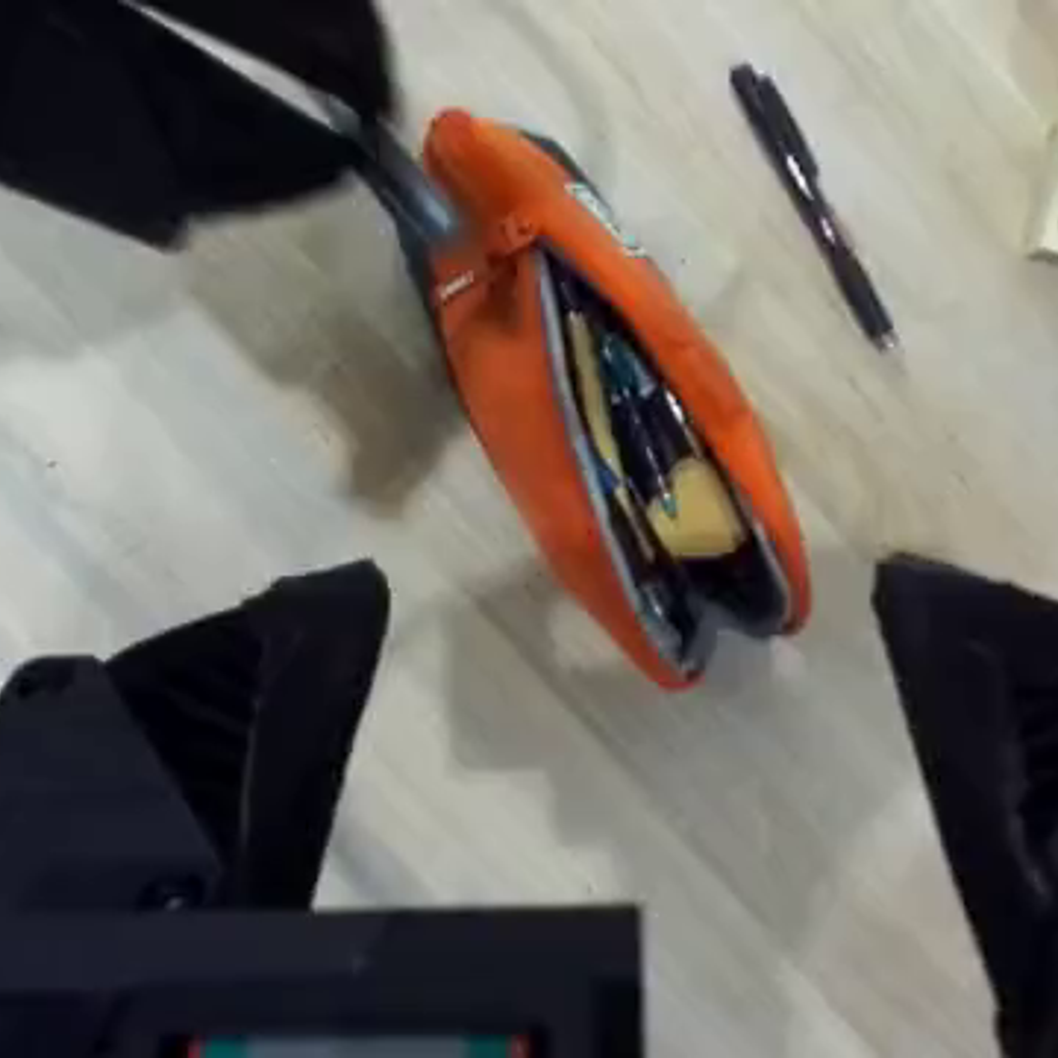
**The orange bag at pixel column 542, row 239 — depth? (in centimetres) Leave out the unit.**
35.3

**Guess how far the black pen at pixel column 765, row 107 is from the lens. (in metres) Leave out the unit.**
0.450

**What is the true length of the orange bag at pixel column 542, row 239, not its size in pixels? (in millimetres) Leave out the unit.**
218

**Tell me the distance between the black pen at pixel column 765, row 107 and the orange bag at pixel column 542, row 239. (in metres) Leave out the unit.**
0.152

